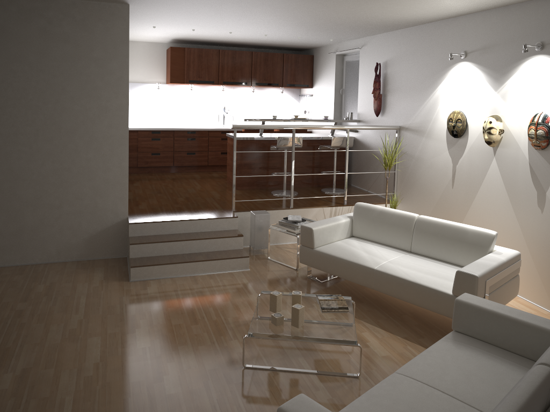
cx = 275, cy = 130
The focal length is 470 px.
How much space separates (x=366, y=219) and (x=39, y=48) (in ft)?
12.5

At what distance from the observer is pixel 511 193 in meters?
4.58

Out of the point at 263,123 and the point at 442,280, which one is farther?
the point at 263,123

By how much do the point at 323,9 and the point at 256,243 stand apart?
2.75 meters

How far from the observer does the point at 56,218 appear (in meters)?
5.03

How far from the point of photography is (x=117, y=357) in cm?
327

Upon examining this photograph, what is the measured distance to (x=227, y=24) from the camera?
20.9 ft

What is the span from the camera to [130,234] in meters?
5.05

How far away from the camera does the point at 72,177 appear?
5053 millimetres

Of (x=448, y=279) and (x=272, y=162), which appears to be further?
(x=272, y=162)

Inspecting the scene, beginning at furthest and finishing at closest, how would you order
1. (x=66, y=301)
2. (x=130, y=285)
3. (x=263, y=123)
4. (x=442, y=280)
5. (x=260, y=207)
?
(x=263, y=123), (x=260, y=207), (x=130, y=285), (x=66, y=301), (x=442, y=280)

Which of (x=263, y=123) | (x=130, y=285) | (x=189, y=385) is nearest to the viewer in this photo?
(x=189, y=385)

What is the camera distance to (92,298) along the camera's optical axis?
166 inches

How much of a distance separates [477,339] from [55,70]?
14.8 feet

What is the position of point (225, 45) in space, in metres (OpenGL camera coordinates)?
(-0.94, 1.63, -8.99)

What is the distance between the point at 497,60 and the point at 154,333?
13.3 feet

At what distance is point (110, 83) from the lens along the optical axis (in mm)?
5108

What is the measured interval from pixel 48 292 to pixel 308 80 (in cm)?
601

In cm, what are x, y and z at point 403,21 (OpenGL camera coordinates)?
(155, 133, -569)

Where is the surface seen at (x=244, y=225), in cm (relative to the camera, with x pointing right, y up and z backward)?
(-37, -116, -573)

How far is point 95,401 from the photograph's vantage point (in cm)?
280

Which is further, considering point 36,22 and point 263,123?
point 263,123

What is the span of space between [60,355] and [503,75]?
179 inches
